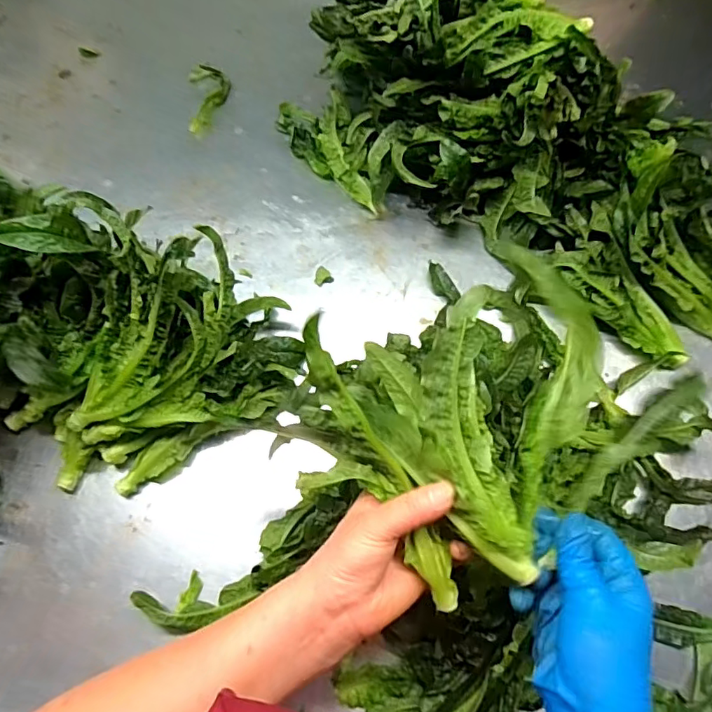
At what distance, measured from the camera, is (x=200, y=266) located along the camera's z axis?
552mm

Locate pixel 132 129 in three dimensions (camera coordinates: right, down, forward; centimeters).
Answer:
(-27.1, -27.6, 63.6)

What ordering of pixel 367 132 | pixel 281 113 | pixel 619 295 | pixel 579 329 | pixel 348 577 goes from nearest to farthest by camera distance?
1. pixel 348 577
2. pixel 579 329
3. pixel 619 295
4. pixel 367 132
5. pixel 281 113

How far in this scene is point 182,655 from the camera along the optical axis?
31.2cm

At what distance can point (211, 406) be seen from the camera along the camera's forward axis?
0.449 meters

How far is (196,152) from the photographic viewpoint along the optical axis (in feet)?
2.031

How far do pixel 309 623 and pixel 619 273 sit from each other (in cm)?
41.6

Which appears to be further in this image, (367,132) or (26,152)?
(26,152)

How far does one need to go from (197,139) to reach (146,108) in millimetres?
88

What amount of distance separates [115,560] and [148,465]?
0.084m

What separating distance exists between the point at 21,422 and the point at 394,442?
365 millimetres

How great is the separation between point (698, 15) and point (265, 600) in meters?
0.879

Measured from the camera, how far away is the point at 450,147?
485 mm

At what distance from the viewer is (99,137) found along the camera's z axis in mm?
629

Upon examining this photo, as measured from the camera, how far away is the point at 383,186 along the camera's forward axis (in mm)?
540

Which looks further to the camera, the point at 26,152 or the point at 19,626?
the point at 26,152

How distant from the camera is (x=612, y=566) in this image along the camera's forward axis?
32.1 cm

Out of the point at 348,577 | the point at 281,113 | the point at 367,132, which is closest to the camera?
the point at 348,577

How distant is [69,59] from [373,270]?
497mm

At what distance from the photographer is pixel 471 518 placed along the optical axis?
31.1 cm

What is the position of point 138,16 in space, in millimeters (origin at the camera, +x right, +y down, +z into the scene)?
(-290, -452, 697)

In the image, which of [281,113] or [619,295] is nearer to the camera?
[619,295]

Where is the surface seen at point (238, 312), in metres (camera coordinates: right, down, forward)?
(-0.111, -0.041, 0.497)
